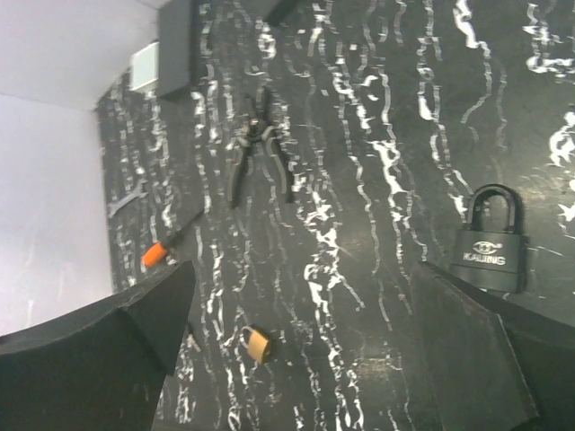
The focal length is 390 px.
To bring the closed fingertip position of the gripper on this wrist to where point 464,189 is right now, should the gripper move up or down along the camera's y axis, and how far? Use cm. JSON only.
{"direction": "up", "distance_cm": 4.4}

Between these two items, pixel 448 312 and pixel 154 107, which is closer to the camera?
pixel 448 312

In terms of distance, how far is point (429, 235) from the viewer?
0.370 m

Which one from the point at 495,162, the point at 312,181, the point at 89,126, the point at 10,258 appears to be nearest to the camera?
the point at 495,162

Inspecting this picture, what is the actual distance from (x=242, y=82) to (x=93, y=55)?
40.1 cm

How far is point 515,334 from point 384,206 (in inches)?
13.35

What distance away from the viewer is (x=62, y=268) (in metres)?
0.859

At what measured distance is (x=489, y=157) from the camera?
335 millimetres

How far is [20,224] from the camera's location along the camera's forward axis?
0.826 m

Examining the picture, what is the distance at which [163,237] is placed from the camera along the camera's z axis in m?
0.717

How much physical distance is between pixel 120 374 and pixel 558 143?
13.44 inches

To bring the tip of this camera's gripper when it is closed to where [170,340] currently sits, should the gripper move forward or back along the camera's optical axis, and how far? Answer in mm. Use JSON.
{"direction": "back", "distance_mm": 23}

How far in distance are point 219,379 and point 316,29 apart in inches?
20.11

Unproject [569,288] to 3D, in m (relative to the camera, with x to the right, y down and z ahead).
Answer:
(0.220, 0.057, 0.290)

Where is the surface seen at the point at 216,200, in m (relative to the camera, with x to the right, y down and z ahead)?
(-0.110, -0.023, 0.611)

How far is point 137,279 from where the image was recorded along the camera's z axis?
2.581ft

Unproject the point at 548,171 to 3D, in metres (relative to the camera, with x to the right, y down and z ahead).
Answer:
(0.211, -0.035, 0.303)

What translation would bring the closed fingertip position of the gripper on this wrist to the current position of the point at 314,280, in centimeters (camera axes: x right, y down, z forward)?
(2.7, 5.8, 32.0)

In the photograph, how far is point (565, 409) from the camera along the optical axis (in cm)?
5.9

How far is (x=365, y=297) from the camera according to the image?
41.9cm

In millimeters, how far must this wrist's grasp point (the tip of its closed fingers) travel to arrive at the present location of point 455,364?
64

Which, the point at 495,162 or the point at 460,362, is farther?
the point at 495,162

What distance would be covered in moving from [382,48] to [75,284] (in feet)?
2.622

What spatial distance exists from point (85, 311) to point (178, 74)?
2.046ft

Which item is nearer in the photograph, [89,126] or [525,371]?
[525,371]

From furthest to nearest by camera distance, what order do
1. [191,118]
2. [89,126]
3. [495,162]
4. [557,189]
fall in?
[89,126]
[191,118]
[495,162]
[557,189]

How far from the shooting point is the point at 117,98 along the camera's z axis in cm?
86.6
